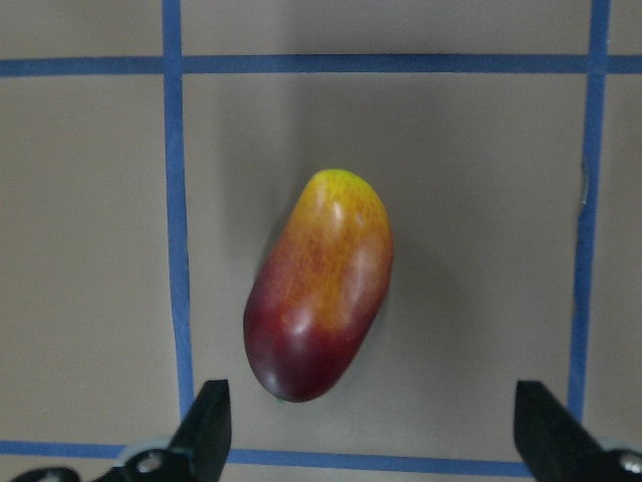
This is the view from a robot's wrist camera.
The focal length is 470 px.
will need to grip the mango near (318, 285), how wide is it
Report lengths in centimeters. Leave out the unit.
6.6
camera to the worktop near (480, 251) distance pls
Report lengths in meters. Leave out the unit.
0.274
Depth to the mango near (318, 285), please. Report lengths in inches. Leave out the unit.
9.1
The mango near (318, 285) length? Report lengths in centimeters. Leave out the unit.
12.0
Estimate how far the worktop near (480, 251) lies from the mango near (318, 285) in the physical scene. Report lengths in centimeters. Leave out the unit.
10.6
